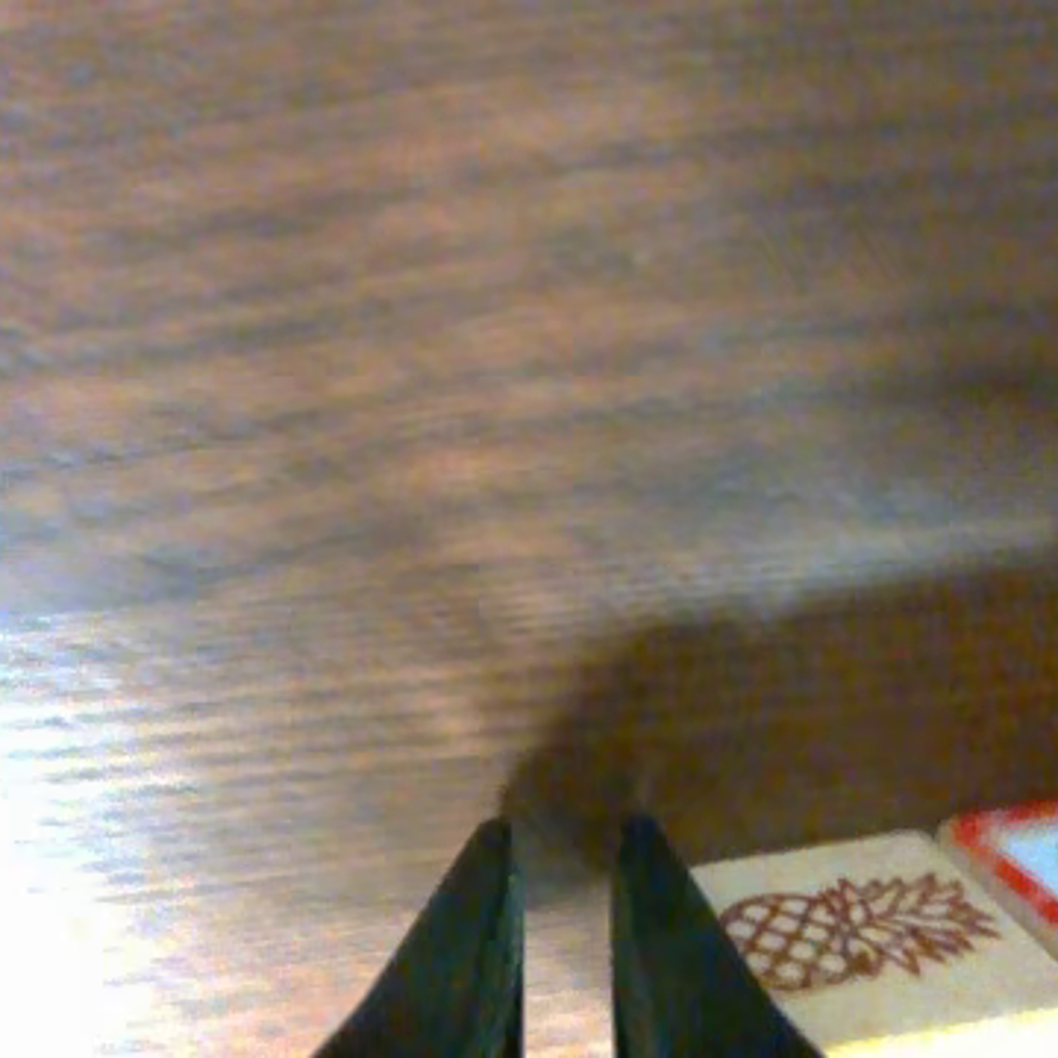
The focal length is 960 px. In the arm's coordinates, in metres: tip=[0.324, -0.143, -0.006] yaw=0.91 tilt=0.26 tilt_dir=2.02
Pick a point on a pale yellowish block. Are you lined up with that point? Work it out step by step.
Pale yellowish block: pixel (903, 971)
Going straight down, the gripper lands at: (559, 844)
Offset right in the picture ≈ 0.028 m
Offset up in the picture ≈ -0.002 m
Picture right, in the arm's axes = (cos(yaw), sin(yaw)) = (cos(0.91), sin(0.91)) = (0.614, 0.790)
Picture up, in the arm's axes = (-sin(yaw), cos(yaw)) = (-0.790, 0.614)
Move = offset right × picture right + offset up × picture up = 0.028 × (0.614, 0.790) + (-0.002) × (-0.790, 0.614) = (0.019, 0.021) m
Goal = tip + move = (0.324, -0.143) + (0.019, 0.021) = (0.343, -0.122) m
Distance to move = √(0.019² + 0.021²) = 0.028 m
Lined up (within 0.02 m)? 0.028 ≥ 0.02, so no
